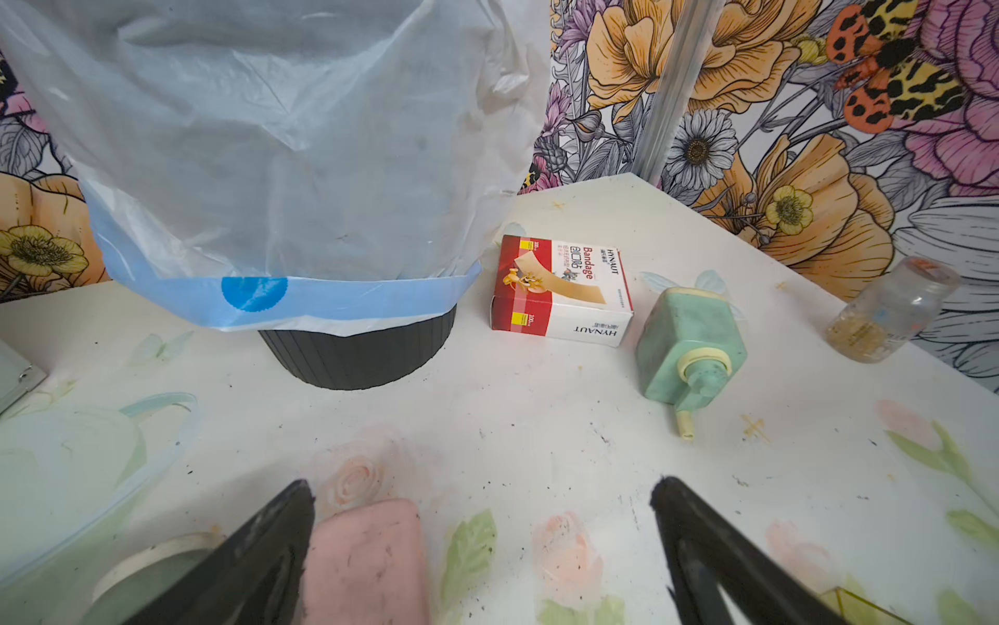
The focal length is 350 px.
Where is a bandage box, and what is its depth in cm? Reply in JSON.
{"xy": [560, 294], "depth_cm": 34.4}
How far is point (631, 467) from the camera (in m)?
0.272
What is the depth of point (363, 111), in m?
0.149
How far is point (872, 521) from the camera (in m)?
0.252
